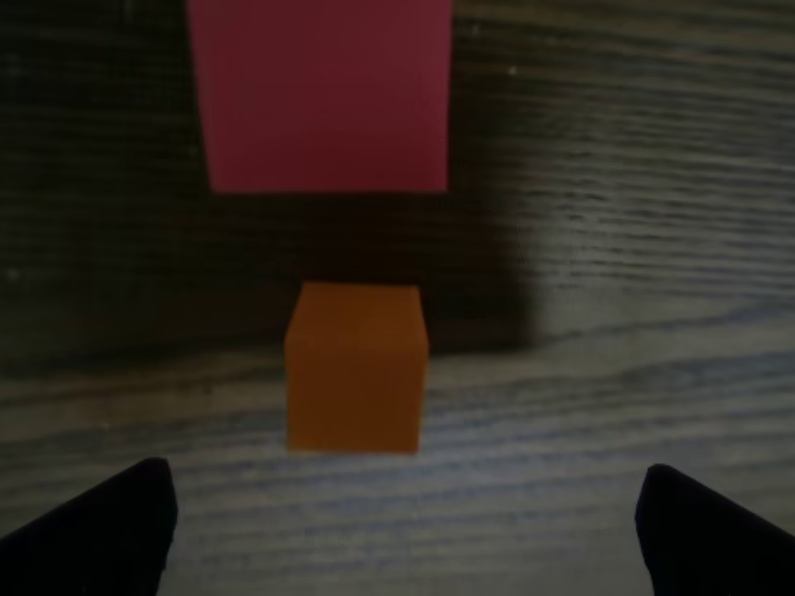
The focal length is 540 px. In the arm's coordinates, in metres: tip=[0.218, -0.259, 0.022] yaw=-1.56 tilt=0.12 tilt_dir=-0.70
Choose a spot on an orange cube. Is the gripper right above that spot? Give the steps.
Orange cube: pixel (356, 366)
Going straight down, the gripper lands at: (399, 466)
Error right in the image ≈ -0.008 m
Error up in the image ≈ 0.022 m
Image right, in the arm's axes = (cos(yaw), sin(yaw)) = (cos(-1.56), sin(-1.56)) = (0.011, -1.000)
Image up, in the arm's axes = (-sin(yaw), cos(yaw)) = (1.000, 0.011)
Move = error right * image right + error up * image up = -0.008 * (0.011, -1.000) + 0.022 * (1.000, 0.011) = (0.022, 0.008) m
Target = tip + move = (0.218, -0.259) + (0.022, 0.008) = (0.240, -0.251) m
Length of the move = sqrt(0.022^2 + 0.008^2) = 0.023 m
Lined up (within 0.02 m)? 0.023 >= 0.02, so no
